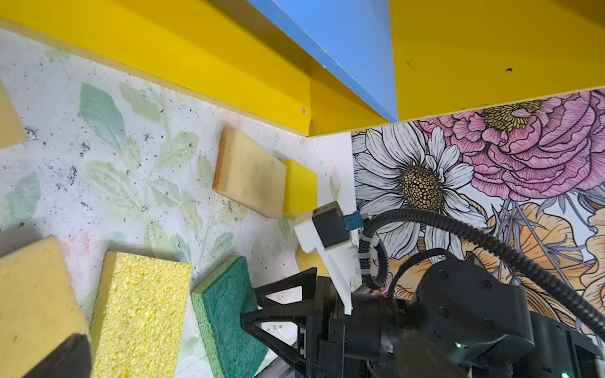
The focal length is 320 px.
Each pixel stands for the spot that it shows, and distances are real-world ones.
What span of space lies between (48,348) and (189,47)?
25.2cm

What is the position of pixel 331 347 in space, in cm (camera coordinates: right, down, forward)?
(2.2, 13.1, 29.7)

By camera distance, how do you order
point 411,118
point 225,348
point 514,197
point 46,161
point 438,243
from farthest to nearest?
point 438,243 → point 514,197 → point 411,118 → point 225,348 → point 46,161

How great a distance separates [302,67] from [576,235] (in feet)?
1.917

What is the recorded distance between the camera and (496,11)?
1.421 ft

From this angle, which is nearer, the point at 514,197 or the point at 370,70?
the point at 370,70

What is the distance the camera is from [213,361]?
307 mm

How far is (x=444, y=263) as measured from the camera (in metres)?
0.269

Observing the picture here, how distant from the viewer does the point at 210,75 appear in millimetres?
314

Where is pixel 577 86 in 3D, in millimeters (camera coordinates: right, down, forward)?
(294, -106, 403)

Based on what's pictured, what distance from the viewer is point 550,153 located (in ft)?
2.294

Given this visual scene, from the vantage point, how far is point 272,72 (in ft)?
1.410

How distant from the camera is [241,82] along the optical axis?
364 millimetres

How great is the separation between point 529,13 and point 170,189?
45.4 centimetres

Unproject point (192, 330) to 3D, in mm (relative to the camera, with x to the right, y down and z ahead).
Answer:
(-106, 125, 293)

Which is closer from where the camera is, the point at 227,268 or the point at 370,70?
the point at 227,268

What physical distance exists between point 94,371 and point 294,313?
0.554 feet

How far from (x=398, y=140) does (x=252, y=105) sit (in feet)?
1.697

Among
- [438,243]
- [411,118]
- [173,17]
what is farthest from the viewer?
[438,243]

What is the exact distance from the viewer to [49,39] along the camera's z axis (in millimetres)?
178

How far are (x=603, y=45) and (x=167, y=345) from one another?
0.518 meters

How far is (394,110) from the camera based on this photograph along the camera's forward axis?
463 mm

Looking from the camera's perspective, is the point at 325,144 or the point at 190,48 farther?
the point at 325,144
